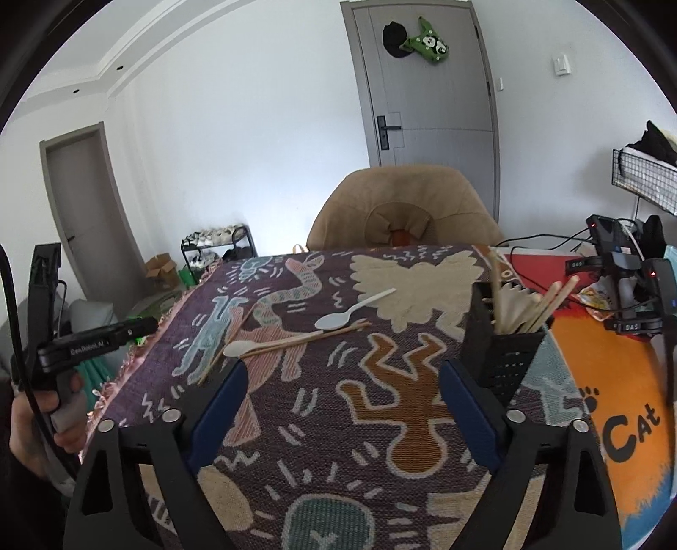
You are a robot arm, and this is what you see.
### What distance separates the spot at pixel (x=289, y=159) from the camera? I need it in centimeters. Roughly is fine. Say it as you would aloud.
One hundred sixty-three centimetres

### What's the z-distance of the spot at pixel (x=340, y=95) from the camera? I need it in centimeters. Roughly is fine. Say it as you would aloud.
One hundred thirty-two centimetres

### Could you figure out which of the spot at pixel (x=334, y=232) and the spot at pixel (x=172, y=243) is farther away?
The spot at pixel (x=172, y=243)

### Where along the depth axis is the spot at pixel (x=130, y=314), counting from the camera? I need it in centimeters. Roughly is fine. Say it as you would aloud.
Two hundred centimetres

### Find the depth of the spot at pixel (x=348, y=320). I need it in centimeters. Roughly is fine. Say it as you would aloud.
Thirty-nine centimetres

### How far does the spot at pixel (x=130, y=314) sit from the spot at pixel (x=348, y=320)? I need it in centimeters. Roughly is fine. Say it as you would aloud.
Two hundred seventy-two centimetres

